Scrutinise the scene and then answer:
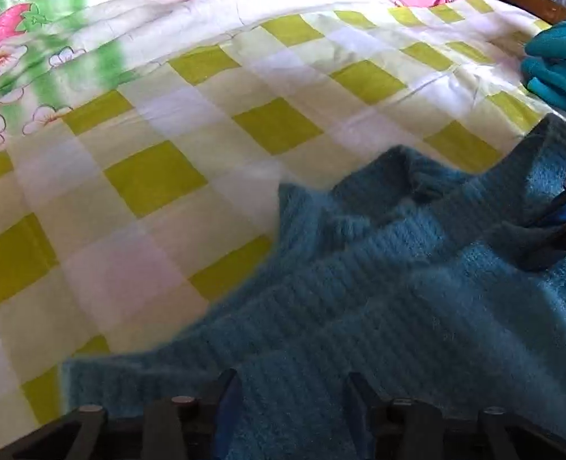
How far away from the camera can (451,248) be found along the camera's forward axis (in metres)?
0.21

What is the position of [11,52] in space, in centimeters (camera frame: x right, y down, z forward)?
(-28.7, -20.0, 35.5)

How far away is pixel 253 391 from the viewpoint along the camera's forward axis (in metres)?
0.15

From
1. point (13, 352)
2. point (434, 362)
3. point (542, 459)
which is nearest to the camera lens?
point (542, 459)

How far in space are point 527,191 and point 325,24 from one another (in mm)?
312

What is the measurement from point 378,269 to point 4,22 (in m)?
0.60

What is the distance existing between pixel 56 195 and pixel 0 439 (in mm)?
166

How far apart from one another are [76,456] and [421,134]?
1.095 feet

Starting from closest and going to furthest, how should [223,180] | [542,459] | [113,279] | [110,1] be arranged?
[542,459]
[113,279]
[223,180]
[110,1]

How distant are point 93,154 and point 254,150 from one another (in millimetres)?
120

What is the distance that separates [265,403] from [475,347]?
0.313ft

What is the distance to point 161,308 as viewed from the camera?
0.21 m

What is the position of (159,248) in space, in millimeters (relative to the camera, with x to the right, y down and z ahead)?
(-71, 9, 238)

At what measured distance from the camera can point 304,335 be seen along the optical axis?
0.17 meters

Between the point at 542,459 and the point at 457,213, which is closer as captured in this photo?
the point at 542,459

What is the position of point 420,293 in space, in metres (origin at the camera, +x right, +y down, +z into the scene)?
(0.062, 0.028, 0.183)

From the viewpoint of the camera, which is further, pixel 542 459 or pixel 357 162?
pixel 357 162

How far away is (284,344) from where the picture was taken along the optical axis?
16.4 cm

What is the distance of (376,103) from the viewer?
355 millimetres

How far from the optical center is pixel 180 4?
0.43m

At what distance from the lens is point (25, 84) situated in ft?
1.10

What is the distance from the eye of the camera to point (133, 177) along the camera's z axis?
0.899ft

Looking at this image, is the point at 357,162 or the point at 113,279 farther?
the point at 357,162
